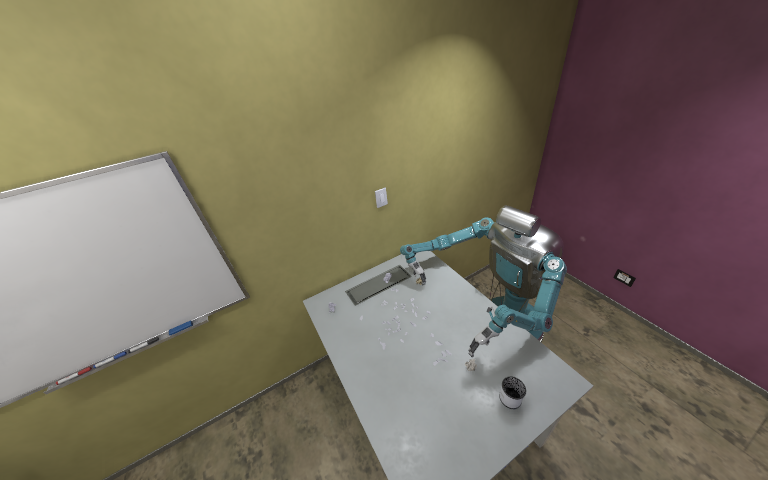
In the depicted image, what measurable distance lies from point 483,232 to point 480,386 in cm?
91.4

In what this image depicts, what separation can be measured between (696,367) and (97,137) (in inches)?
143.87

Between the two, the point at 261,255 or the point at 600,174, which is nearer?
the point at 261,255

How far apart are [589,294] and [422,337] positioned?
194.0 cm

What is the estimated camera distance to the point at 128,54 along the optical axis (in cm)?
102.7

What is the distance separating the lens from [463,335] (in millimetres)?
1620

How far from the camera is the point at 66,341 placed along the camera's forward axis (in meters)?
1.36

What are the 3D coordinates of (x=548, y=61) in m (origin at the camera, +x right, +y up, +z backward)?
(1.163, 1.262, -2.064)

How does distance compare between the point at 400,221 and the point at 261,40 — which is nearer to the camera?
the point at 261,40

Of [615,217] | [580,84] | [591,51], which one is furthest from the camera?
[615,217]

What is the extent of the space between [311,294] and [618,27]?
259.0cm

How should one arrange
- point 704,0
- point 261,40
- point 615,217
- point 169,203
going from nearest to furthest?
point 261,40
point 169,203
point 704,0
point 615,217

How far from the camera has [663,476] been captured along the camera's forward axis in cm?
163.2

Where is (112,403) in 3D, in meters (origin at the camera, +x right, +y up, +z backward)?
(-1.529, -0.921, -1.645)

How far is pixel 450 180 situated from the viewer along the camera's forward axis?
2.15 m

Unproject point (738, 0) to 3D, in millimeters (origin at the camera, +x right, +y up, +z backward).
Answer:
(1698, 1147, -1399)

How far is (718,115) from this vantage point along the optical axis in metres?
1.59

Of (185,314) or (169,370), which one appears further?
(169,370)

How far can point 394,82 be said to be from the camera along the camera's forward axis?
5.144 feet

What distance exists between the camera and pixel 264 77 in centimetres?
126.2

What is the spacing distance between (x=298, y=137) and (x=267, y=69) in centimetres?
30.8

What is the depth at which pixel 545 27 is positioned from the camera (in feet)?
6.25

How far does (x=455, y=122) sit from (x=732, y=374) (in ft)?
8.32
